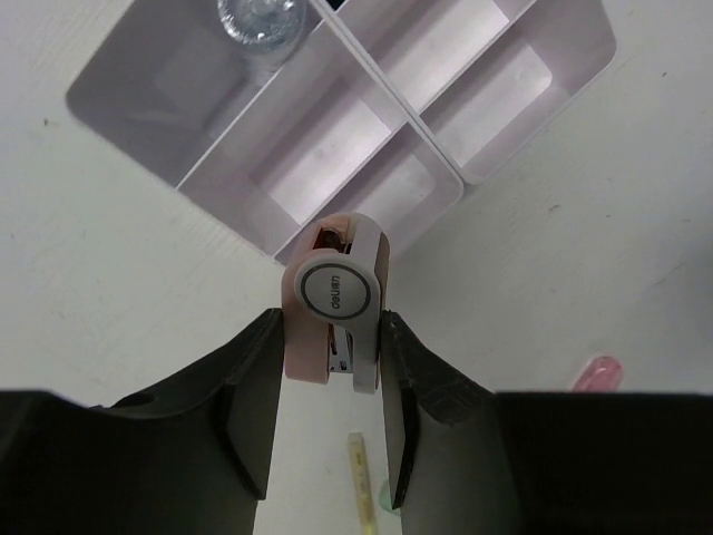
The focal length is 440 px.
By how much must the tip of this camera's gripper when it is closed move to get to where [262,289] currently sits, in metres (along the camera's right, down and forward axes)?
(-0.057, -0.004, 0.170)

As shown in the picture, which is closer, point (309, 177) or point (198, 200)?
point (198, 200)

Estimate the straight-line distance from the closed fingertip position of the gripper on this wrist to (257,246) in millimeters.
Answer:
80

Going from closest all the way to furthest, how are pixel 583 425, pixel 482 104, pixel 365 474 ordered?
pixel 583 425 < pixel 482 104 < pixel 365 474

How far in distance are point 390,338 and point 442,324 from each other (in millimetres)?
214

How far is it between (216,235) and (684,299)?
0.334 m

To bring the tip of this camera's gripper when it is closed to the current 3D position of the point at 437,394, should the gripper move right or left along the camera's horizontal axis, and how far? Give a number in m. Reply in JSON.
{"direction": "right", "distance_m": 0.021}

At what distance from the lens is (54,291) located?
328mm

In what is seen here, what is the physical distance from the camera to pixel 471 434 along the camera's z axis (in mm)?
43

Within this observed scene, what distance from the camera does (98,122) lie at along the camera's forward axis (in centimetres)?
17.2

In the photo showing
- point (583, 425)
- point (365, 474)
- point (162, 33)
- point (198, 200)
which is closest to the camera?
point (583, 425)

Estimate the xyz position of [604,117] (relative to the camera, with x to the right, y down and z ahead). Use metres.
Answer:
(0.165, -0.099, 0.278)

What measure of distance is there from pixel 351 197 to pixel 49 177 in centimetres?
21.4

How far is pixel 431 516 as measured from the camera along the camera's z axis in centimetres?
6.7

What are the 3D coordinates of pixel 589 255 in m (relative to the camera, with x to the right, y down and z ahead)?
(0.167, -0.011, 0.301)

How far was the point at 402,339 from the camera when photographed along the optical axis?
0.368 ft

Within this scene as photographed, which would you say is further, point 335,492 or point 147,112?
point 335,492

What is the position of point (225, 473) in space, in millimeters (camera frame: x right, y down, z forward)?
(-22, 37, 80)

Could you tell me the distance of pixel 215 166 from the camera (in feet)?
0.680

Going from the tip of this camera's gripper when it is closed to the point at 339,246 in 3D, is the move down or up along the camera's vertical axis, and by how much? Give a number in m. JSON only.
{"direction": "up", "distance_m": 0.024}

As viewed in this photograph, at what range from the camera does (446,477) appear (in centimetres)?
5.6

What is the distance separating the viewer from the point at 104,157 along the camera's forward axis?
0.987ft

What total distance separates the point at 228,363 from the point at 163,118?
15.1cm

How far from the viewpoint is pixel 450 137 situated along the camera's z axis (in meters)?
0.283

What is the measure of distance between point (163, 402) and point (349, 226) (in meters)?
0.086

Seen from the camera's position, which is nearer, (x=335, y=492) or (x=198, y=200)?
(x=198, y=200)

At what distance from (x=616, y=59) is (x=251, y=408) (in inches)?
11.94
